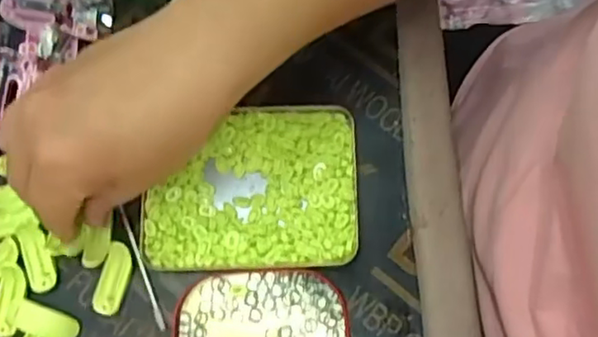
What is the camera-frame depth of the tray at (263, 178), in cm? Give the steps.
Edge pixels: (143, 197), (356, 196)
Physical span parallel to the image plane ≈ 12.8 cm
Span in the image = √((356 - 143)² + (197 - 196)²) = 213 px
Focal length ≈ 630 px
Distance = focal length × physical span / span in the image = 630 × 12.8 / 213 = 37.9 cm
